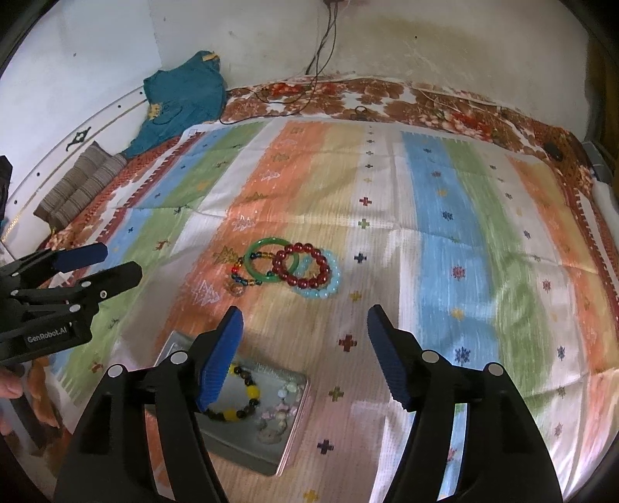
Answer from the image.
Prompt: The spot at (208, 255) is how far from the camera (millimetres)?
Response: 335 mm.

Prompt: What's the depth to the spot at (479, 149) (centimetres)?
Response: 48.5 cm.

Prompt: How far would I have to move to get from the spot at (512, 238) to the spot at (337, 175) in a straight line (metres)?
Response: 0.345 m.

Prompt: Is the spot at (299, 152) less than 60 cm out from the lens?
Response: Yes.

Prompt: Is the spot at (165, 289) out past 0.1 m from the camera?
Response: Yes.

